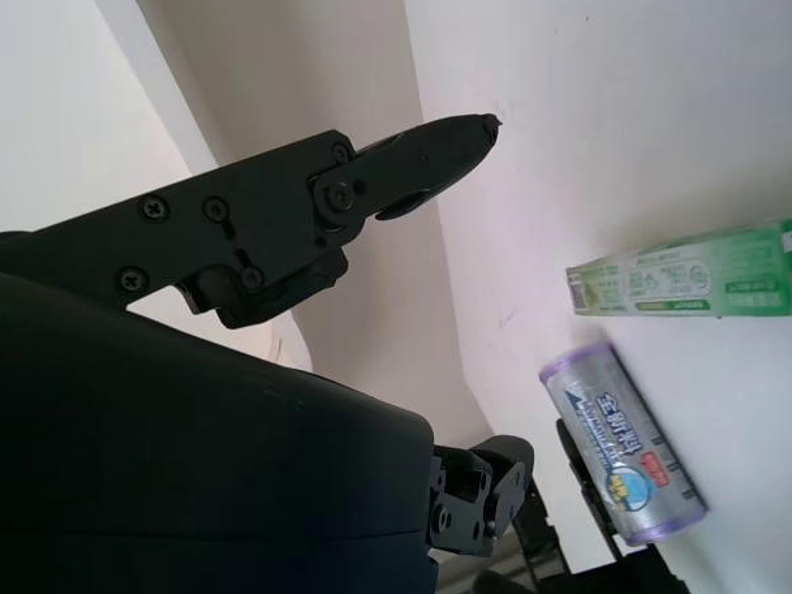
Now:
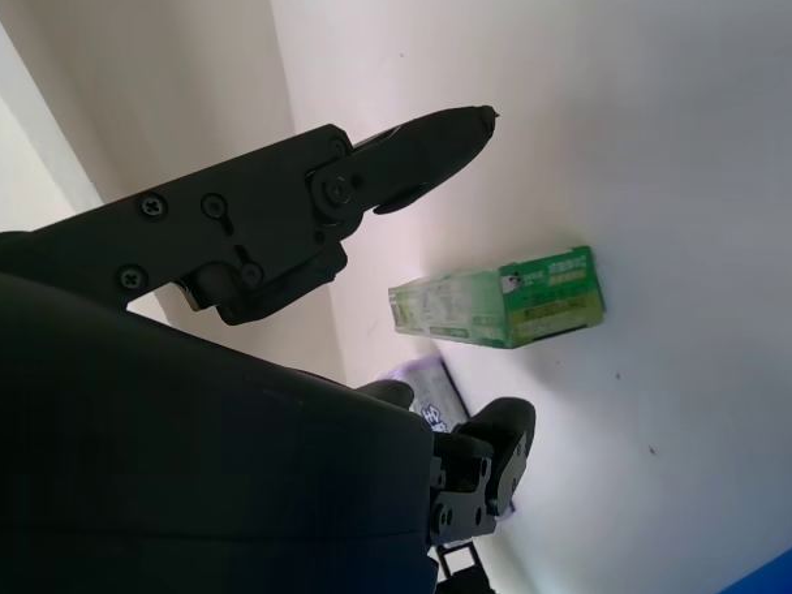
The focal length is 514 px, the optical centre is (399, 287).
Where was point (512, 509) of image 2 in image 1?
[704, 507]
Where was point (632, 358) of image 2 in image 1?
out of view
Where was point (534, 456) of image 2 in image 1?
[751, 448]
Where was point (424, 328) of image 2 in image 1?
[626, 306]
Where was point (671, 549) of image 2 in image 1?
out of view
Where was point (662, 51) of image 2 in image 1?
out of view
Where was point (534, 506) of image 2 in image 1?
[744, 505]
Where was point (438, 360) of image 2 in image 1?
[607, 346]
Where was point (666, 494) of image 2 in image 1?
out of view
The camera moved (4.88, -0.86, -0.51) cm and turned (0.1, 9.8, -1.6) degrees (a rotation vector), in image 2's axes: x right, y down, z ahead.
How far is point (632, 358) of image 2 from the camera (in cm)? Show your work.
In image 1: out of view, so can't triangulate
Estimated depth ≈ 16.8 cm
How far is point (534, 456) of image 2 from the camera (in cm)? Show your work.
In image 1: (751, 448)
Lens distortion: small
With the camera's turn undone = (751, 448) rotated by (-0.1, -9.8, 1.6) degrees = (630, 442)
Shift in x = 630 − 534 = 96 px
Pixels from centre = 630 − 399 = 231 px
Depth = (focal length × move right − pixels from centre × move ahead) ÷ shift = (514 × 4.88 − 231 × (-0.51)) ÷ 96 = (2508.32 − (-117.81)) ÷ 96 = 2626.13 ÷ 96 = 27.4 cm
